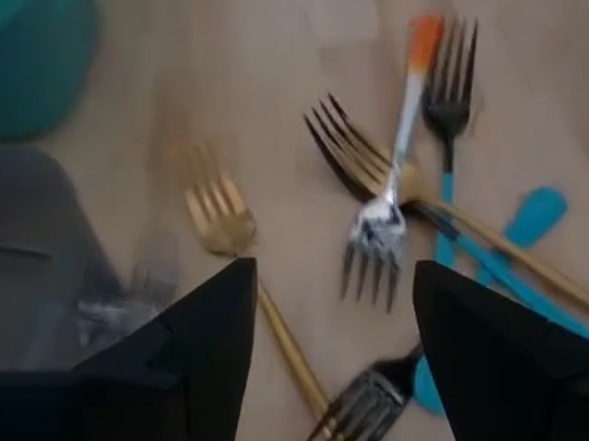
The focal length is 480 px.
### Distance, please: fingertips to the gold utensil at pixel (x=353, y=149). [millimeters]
approx. 150 mm

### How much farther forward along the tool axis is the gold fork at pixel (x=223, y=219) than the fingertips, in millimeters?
approx. 122 mm

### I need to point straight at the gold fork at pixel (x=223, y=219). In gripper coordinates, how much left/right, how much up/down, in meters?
left by 0.048 m, down by 0.032 m

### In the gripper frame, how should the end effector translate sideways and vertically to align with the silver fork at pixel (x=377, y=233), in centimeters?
right by 2.7 cm, down by 3.7 cm

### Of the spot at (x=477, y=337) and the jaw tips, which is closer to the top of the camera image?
the jaw tips

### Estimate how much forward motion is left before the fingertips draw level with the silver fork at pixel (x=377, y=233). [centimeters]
approx. 11.6 cm

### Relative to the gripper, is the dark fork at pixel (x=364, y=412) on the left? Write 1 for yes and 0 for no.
0

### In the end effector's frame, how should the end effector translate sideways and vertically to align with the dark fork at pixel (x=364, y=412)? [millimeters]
right by 15 mm, down by 88 mm

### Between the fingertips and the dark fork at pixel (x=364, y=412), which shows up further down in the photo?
the dark fork at pixel (x=364, y=412)

